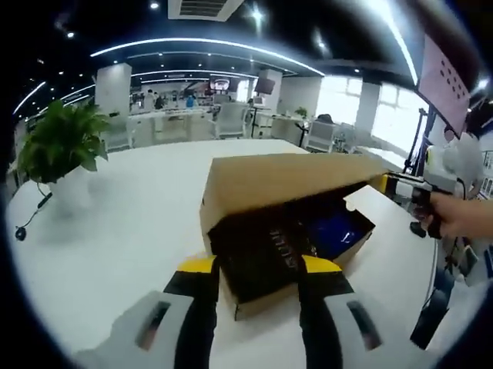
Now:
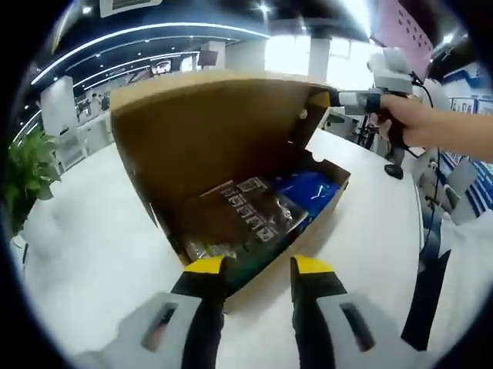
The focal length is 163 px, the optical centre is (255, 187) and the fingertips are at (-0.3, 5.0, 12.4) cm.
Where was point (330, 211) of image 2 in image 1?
[351, 255]
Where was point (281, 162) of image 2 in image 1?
[320, 206]
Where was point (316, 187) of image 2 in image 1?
[344, 232]
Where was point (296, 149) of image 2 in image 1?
[336, 198]
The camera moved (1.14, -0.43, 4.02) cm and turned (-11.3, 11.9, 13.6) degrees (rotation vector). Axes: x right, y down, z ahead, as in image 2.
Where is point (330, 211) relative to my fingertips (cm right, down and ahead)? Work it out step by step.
Match in image 1: (351, 255)
Lens distortion: too large to triangulate
Depth by eye: about 27.1 cm
Right of the camera: about 13.4 cm
Down from the camera: about 4.4 cm
From the fingertips = (right, down, depth) - fingertips = (13.4, 4.4, 27.1) - (-0.3, 5.0, 12.4) = (13.7, -0.6, 14.7) cm
Between the fingers? no
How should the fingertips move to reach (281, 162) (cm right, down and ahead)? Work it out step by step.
Match in image 1: (320, 206)
Lens distortion: small
Without the rotation = (320, 206) rotated by (11.3, -11.9, -13.6) degrees = (282, 163)
Shift in x = 282 - 281 = 1 px, too small to triangulate
Depth by eye: about 34.0 cm
Right of the camera = (x - centre x) * depth / focal length = (281 - 255) * 34.0 / 163 = 5.4 cm
Down from the camera = (y - centre y) * depth / focal length = (162 - 187) * 34.0 / 163 = -5.2 cm
From the fingertips = (right, down, depth) - fingertips = (5.4, -5.2, 34.0) - (-0.3, 5.0, 12.4) = (5.7, -10.2, 21.6) cm
Between the fingers? no
